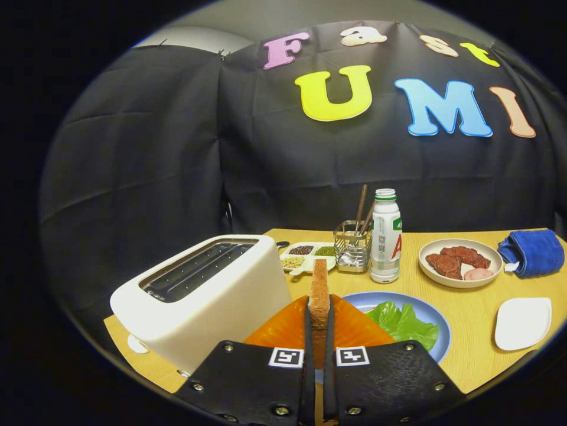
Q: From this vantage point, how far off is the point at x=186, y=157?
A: about 79.8 cm
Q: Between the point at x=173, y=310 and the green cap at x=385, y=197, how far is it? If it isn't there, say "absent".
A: about 34.7 cm
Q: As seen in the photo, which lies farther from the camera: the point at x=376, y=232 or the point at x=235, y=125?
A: the point at x=235, y=125
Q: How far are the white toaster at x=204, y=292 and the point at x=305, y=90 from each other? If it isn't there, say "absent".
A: about 84.3 cm
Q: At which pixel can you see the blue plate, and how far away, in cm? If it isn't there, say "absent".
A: x=445, y=333, 13.1 cm
